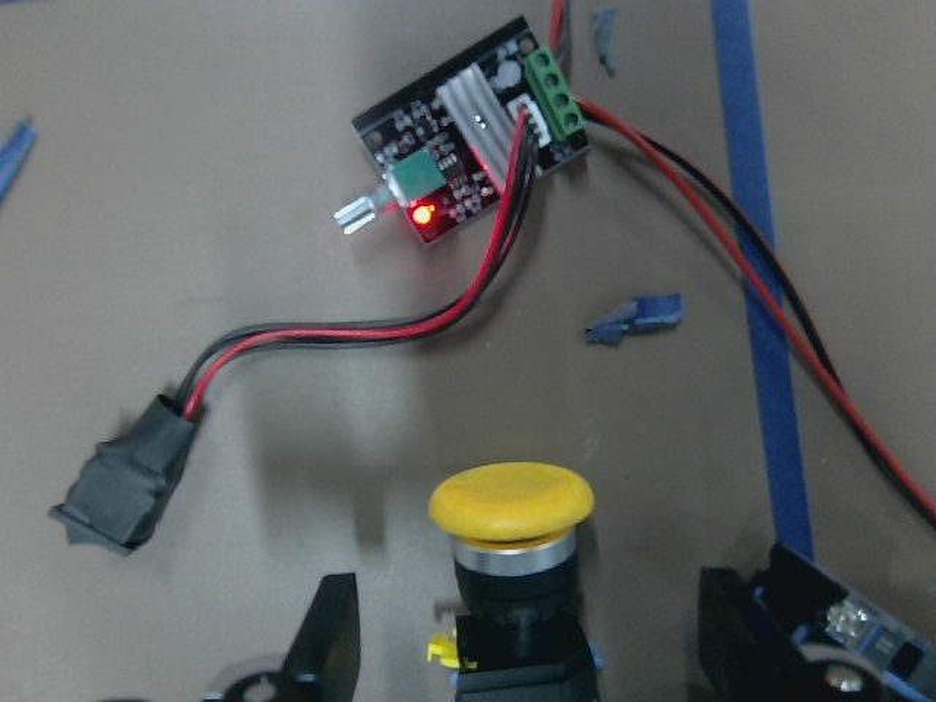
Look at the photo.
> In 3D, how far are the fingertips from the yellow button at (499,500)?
2.7 cm
